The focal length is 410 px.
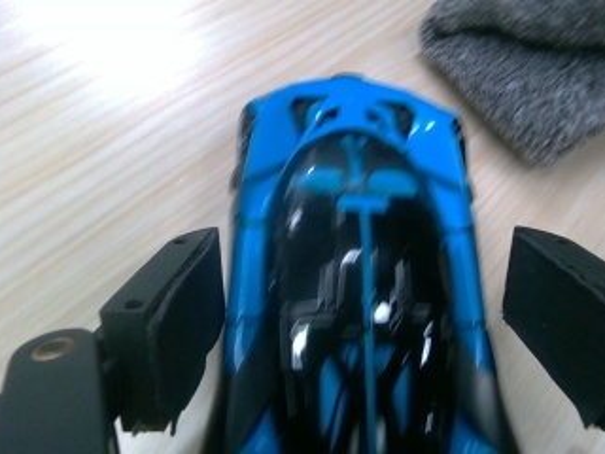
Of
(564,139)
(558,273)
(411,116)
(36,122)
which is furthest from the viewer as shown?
(36,122)

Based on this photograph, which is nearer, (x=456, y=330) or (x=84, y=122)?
(x=456, y=330)

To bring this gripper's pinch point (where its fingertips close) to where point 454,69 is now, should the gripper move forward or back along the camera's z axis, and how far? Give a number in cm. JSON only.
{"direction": "forward", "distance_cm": 3.3}

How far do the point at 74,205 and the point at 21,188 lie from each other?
19 millimetres

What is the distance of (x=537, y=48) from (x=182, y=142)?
0.416 ft

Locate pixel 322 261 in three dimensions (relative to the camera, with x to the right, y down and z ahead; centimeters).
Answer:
(0.4, 0.7, 8.6)

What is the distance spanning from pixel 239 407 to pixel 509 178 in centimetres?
11.8

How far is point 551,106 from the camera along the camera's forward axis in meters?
0.13

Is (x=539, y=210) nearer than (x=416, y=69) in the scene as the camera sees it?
Yes

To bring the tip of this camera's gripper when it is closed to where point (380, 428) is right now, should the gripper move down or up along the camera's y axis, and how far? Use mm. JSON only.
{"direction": "down", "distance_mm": 29}

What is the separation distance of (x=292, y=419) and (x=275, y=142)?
6.1cm

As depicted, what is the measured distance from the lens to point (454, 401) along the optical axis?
77 millimetres

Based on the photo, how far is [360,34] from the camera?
0.17m

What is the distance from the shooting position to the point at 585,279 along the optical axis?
0.07 m

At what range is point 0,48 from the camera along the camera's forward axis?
0.16 meters

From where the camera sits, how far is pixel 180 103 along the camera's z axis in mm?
153

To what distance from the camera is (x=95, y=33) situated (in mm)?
169

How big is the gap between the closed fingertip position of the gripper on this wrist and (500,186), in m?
0.06

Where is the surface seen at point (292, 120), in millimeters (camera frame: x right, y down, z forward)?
(-2, -27, 102)

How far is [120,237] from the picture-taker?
0.13m

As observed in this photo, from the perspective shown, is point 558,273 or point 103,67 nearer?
point 558,273

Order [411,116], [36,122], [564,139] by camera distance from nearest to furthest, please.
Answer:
1. [411,116]
2. [564,139]
3. [36,122]

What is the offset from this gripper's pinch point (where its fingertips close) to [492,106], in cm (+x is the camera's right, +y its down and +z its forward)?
(5.0, -4.9, 2.5)

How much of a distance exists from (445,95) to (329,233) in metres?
0.10

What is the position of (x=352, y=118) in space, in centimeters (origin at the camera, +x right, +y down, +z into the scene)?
(1.2, -2.7, 10.0)

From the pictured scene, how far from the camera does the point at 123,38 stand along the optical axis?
0.551 ft

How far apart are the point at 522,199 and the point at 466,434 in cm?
9.1
